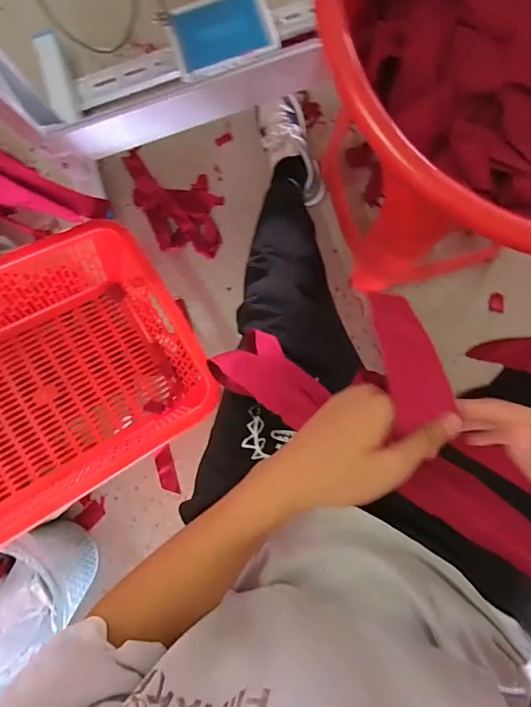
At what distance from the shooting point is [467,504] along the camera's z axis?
16.35 inches

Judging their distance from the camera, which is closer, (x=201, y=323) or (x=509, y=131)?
(x=509, y=131)

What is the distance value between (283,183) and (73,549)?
3.046ft

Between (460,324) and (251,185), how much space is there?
600 mm

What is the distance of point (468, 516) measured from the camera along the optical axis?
1.356ft

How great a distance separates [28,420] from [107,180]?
1.955 ft

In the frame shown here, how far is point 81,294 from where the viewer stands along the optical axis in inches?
39.85

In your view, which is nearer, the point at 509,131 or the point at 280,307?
the point at 509,131

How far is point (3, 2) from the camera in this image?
1.004 m

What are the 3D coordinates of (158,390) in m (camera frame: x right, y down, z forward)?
(-0.265, 0.091, 1.046)

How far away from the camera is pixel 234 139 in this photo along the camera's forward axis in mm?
1007

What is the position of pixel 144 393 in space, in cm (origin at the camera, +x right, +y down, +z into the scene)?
(-29.4, 9.5, 102.5)

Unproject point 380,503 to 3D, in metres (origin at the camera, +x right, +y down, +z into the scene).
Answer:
(0.119, 0.154, 0.434)

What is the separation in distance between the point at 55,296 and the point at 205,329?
0.348 m

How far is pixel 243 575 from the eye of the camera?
399 mm

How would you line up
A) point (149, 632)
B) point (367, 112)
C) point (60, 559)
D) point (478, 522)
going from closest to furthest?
point (149, 632), point (367, 112), point (478, 522), point (60, 559)

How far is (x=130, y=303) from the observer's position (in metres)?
1.025

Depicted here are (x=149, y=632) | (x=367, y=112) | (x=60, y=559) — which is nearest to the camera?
(x=149, y=632)

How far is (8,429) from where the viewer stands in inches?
36.28

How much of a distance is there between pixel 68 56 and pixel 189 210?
0.474m

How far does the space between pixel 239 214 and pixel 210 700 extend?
912 millimetres

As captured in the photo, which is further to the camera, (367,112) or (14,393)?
(14,393)

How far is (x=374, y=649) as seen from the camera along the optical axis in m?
0.325
